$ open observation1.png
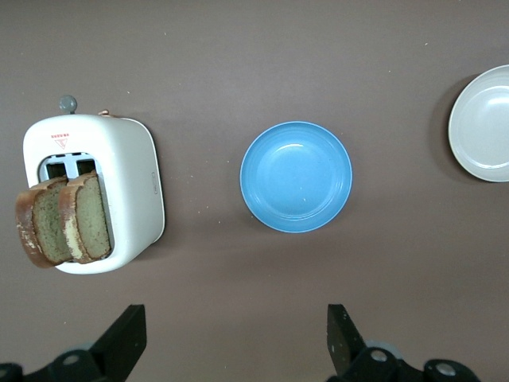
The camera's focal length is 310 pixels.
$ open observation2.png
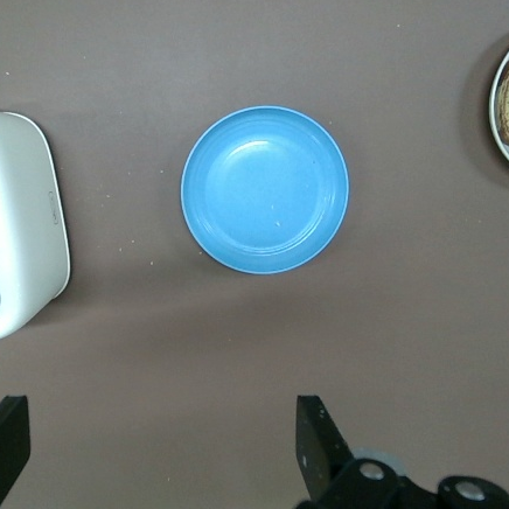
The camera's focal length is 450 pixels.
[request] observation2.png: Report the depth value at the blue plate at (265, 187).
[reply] 55.1 cm
